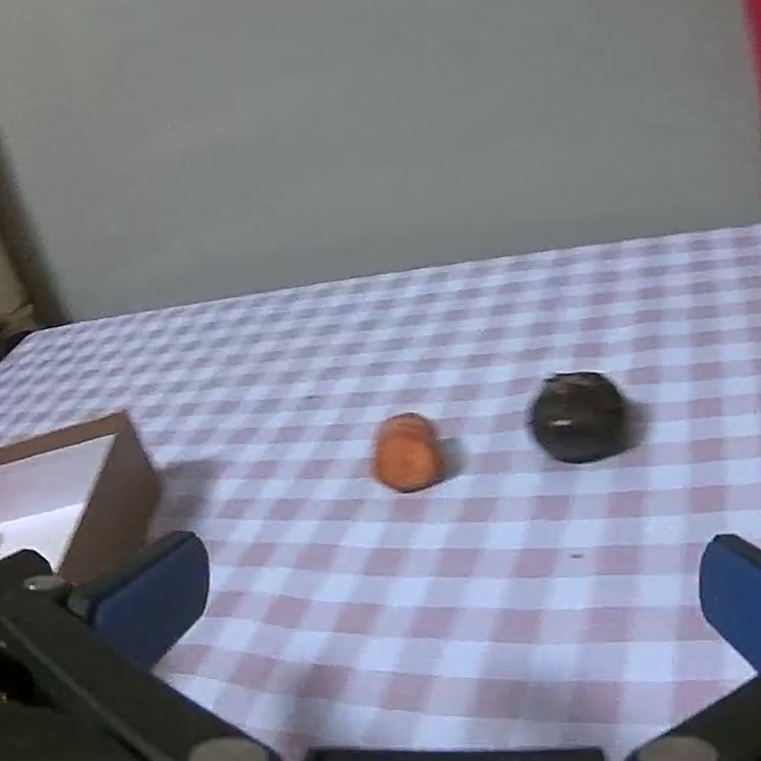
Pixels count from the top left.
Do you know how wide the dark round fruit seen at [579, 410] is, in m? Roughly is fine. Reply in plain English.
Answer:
The dark round fruit seen at [579, 410] has a width of 0.04 m.
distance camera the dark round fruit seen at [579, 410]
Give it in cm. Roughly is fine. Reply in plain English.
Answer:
Seen from the camera, the dark round fruit seen at [579, 410] lies at a depth of 30 cm.
